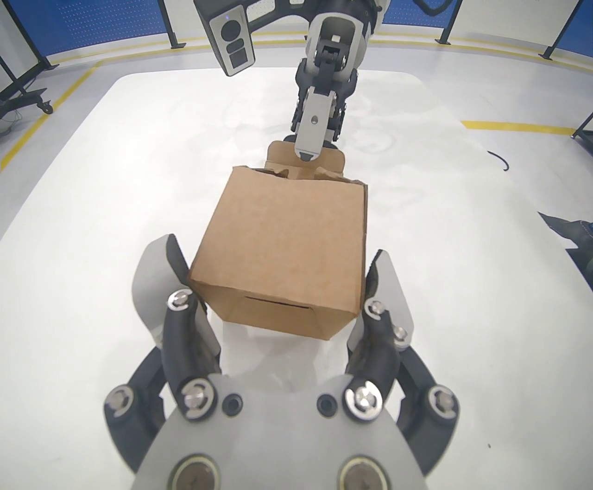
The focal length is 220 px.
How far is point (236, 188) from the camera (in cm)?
12.8
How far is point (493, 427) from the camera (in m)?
0.131
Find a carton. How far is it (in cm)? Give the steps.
Location: (282, 246)
Edge pixels: (201, 241), (364, 265)
Apparent span = sqrt((364 - 201)^2 + (265 - 241)^2) = 165 px
Real span ≈ 7.6 cm
Depth = focal length * real span / apparent span = 220 * 7.6 / 165 = 10.1 cm
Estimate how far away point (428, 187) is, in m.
0.252
